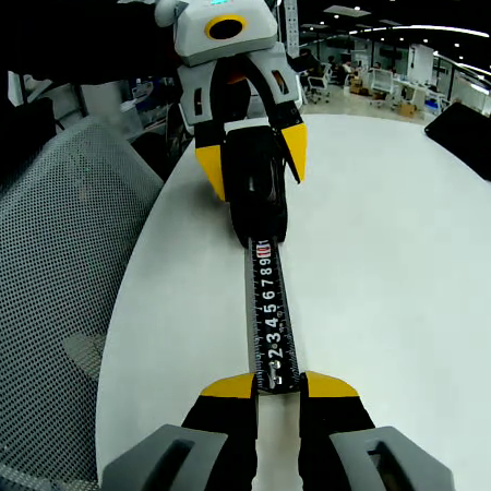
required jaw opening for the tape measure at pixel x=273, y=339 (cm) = 2
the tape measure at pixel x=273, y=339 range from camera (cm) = 13
